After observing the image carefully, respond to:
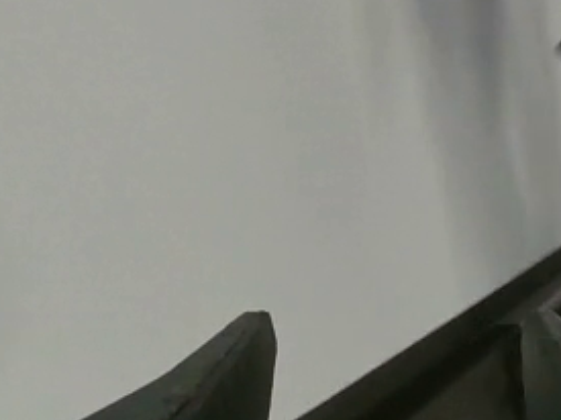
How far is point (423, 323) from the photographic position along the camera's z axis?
423 mm

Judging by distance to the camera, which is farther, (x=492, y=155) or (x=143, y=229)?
(x=492, y=155)

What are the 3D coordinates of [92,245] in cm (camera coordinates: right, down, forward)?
(-6.1, 1.1, 27.8)

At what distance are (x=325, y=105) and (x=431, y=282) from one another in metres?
0.12

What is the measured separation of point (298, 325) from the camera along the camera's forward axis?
350 millimetres

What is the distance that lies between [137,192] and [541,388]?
191 mm

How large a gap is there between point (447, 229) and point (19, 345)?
257mm

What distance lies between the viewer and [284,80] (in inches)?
13.85

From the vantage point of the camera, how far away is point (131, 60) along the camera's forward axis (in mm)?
293

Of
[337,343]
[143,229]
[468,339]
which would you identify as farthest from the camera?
[468,339]

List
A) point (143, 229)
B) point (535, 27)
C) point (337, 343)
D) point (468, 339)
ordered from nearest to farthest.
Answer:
point (143, 229), point (337, 343), point (468, 339), point (535, 27)

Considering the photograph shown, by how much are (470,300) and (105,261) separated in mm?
248

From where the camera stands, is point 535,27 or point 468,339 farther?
point 535,27

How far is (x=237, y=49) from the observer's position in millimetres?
331

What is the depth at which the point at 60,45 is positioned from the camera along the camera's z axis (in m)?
0.27

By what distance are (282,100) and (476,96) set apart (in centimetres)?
17.5

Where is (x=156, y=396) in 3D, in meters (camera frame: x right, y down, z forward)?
(-0.015, 0.023, 0.104)

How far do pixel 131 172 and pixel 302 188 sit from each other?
0.09 meters

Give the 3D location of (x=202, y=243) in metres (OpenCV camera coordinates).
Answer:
(-0.029, 0.012, 0.313)

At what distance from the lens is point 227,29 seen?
1.076ft

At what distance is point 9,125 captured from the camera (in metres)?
0.26

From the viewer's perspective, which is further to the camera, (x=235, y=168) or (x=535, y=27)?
(x=535, y=27)

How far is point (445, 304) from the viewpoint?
17.30 inches
